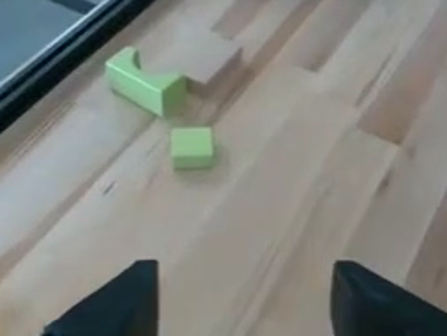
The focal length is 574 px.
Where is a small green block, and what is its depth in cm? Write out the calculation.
Position in the image: (189, 147)
Opposite edges: (170, 148), (214, 148)
Span in the image = 214 − 170 = 44 px
Actual span ≈ 3.3 cm
Depth = focal length × actual span ÷ span in the image = 574 × 3.3 ÷ 44 = 43.0 cm
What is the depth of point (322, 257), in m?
0.389
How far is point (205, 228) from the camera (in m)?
0.403
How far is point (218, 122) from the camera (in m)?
0.468
